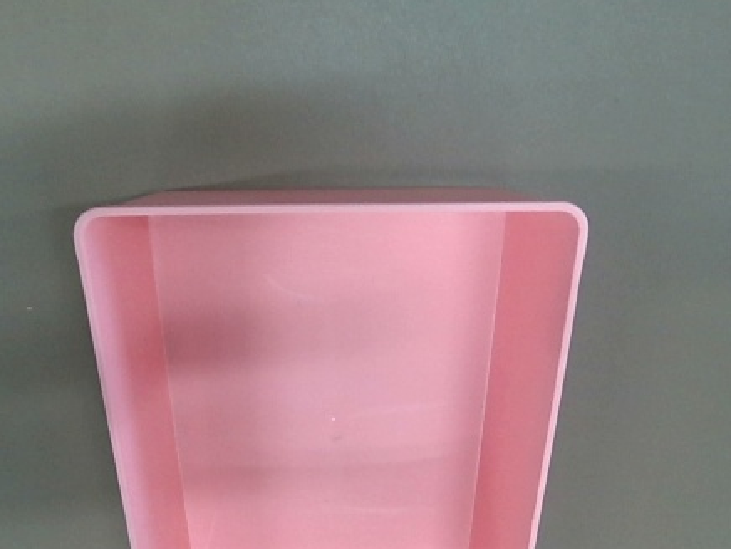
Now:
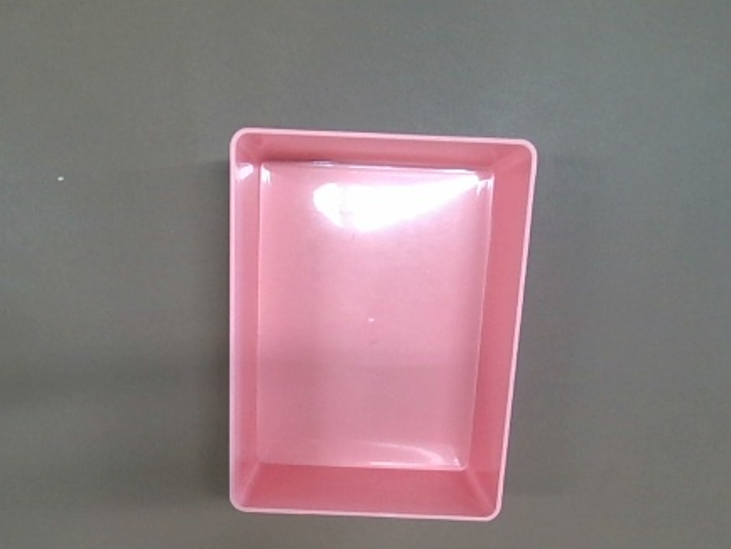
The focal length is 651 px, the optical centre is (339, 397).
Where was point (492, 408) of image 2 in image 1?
[500, 533]
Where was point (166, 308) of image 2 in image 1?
[42, 415]
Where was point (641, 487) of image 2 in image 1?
out of view
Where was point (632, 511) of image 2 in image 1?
out of view
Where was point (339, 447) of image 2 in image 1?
out of view
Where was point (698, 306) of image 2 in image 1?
out of view
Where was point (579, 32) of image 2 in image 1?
out of view
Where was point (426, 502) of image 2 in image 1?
out of view
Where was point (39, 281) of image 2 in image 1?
out of view
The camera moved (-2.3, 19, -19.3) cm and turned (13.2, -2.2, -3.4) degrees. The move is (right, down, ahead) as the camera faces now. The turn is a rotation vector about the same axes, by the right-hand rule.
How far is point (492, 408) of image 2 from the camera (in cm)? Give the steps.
In image 1: (500, 533)
Lens distortion: small
Corrected for the turn = (500, 533) rotated by (-13.2, 2.2, 3.4) degrees = (527, 714)
Shift in y = 714 - 408 = 306 px
Pixels from centre = 714 - 397 = 317 px
Depth = (focal length · move down - pixels from centre · move ahead) / shift = (651 · 19 - 317 · (-19.3)) / 306 = (12369 - (-6118.1)) / 306 = 18487.1 / 306 = 60.4 cm
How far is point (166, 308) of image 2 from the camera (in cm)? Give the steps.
In image 1: (42, 415)
Lens distortion: small
Corrected for the turn = (42, 415) rotated by (-13.2, 2.2, 3.4) degrees = (58, 550)
Shift in y = 550 - 308 = 242 px
Pixels from centre = 550 - 397 = 153 px
Depth = (focal length · move down - pixels from centre · move ahead) / shift = (651 · 19 - 153 · (-19.3)) / 242 = (12369 - (-2952.9)) / 242 = 15321.9 / 242 = 63.3 cm
